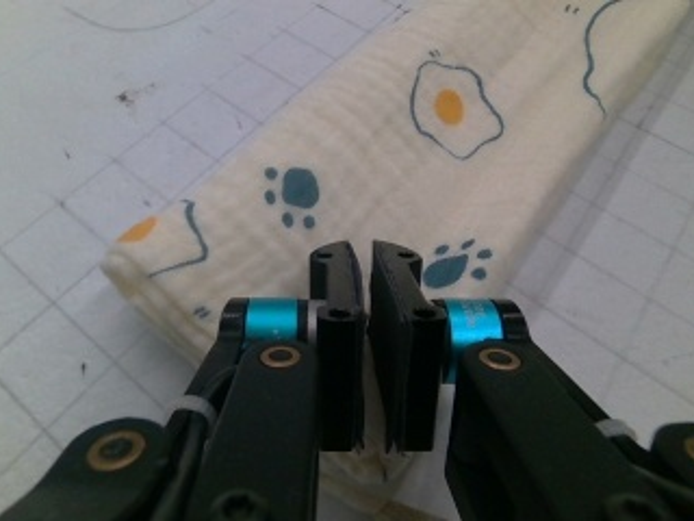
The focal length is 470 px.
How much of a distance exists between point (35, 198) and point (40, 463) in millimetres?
72

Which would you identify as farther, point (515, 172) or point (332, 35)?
point (332, 35)

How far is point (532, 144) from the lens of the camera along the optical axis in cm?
14.9

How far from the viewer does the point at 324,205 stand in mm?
109

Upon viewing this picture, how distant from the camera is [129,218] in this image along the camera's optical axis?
12.5 cm

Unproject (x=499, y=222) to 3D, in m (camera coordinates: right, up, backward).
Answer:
(0.040, 0.010, -0.126)

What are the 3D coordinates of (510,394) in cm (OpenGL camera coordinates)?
(2.1, -1.7, -6.3)

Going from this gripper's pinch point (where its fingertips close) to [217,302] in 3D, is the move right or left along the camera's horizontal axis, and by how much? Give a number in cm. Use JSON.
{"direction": "left", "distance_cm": 2.9}

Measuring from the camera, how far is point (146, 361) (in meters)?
0.11

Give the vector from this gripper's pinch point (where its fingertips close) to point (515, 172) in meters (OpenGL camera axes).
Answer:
(0.047, 0.032, -0.030)

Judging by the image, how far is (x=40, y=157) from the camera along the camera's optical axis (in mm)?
133

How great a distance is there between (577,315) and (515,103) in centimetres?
7.3

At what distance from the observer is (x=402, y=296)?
8.0 cm

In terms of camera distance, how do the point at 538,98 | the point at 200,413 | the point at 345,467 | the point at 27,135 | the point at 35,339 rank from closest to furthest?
the point at 200,413 → the point at 345,467 → the point at 35,339 → the point at 27,135 → the point at 538,98

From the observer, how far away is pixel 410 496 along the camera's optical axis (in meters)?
0.09

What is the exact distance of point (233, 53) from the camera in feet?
0.54

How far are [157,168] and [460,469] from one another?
0.11 metres

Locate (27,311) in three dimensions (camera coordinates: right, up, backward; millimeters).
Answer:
(-79, -13, -109)

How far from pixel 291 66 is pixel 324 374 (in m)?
0.12

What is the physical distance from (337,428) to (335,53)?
0.14m

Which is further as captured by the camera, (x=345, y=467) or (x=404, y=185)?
(x=404, y=185)

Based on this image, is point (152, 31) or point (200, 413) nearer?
point (200, 413)

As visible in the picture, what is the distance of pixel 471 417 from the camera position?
6.6cm

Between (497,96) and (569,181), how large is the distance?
3.6cm

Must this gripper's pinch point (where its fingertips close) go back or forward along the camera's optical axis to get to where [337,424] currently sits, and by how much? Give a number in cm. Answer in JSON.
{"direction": "back", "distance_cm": 3.6}

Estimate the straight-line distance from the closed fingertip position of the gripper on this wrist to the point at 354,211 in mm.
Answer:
18

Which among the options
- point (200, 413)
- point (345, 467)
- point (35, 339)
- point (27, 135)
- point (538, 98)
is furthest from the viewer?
point (538, 98)
